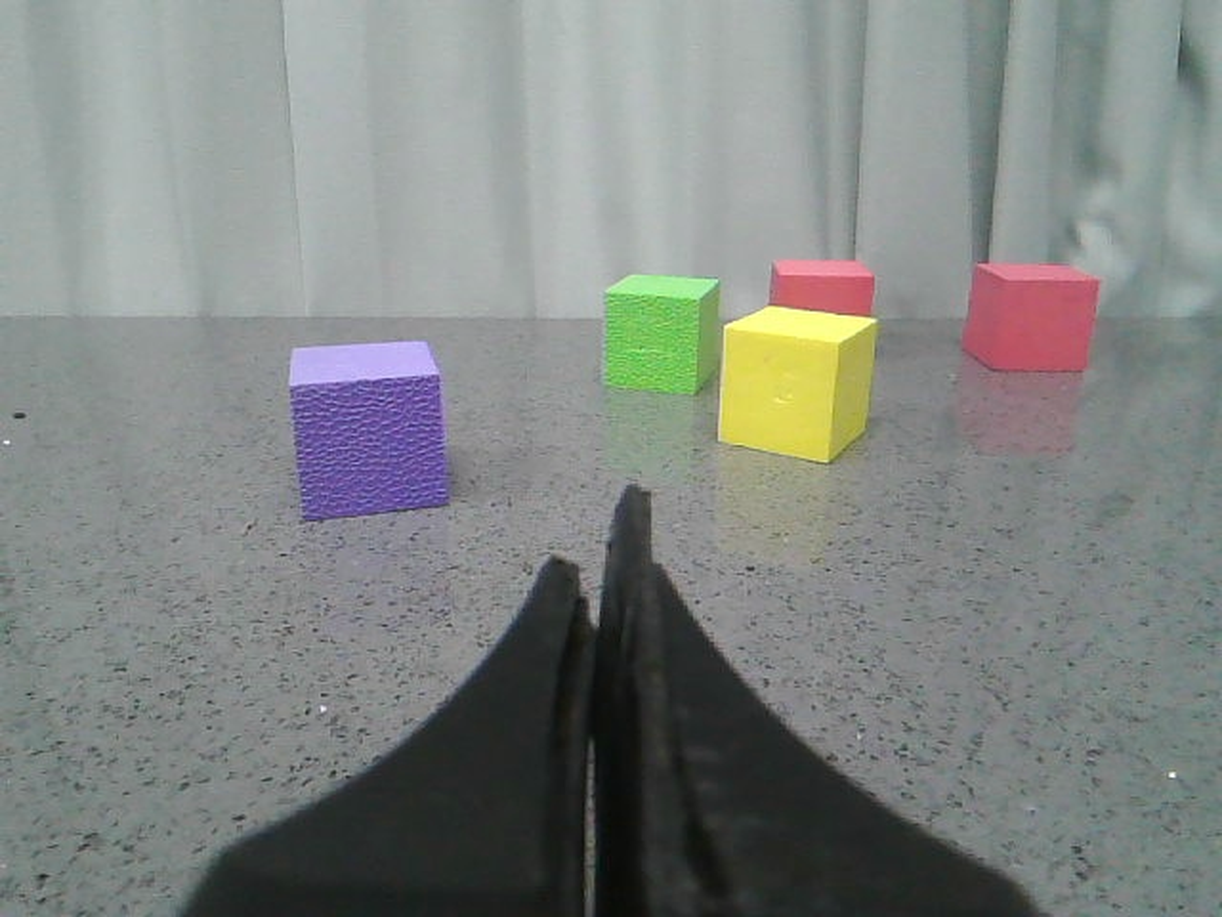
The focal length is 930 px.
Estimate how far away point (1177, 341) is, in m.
0.699
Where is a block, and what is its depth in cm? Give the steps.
Position in the image: (799, 367)
Endpoints: (723, 375), (869, 392)
Span in pixels = sqrt((869 - 723)^2 + (392 - 375)^2) = 147 px
Actual span ≈ 7.7 cm
Distance = focal length * actual span / span in pixels = 930 * 7.7 / 147 = 48.7 cm
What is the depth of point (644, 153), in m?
0.717
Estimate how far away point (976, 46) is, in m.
0.707
